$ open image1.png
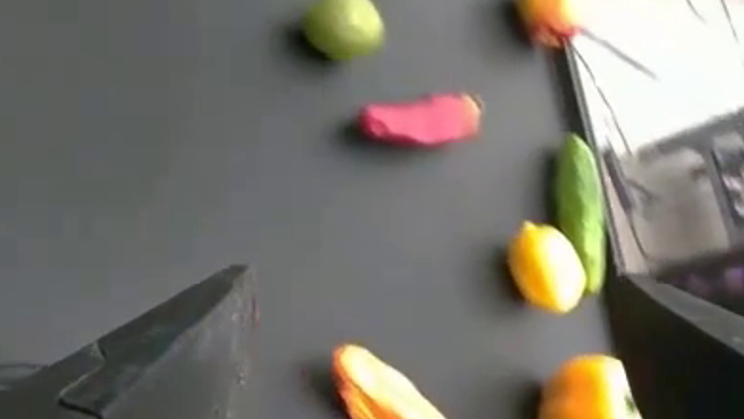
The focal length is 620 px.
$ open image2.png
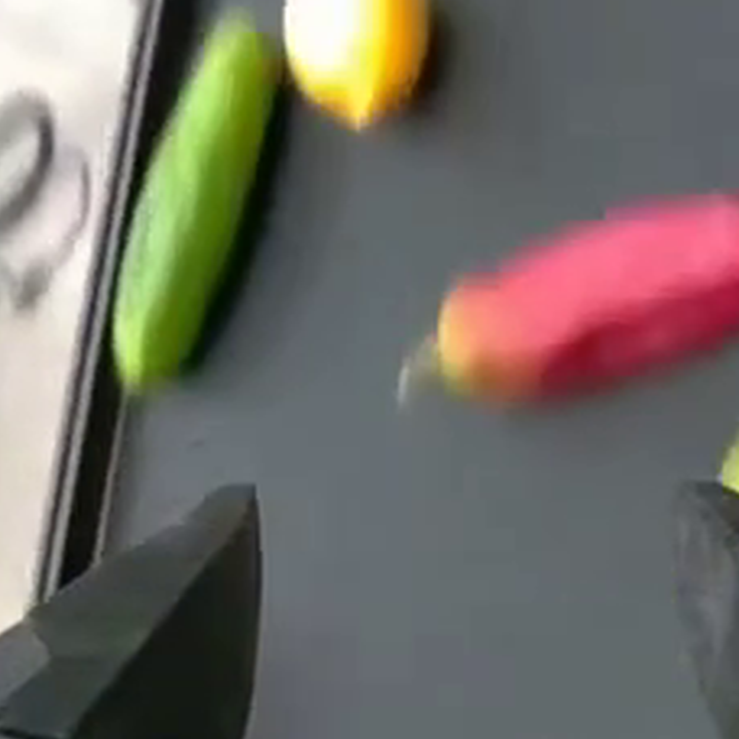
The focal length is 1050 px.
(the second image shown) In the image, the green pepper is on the left.
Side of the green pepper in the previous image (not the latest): right.
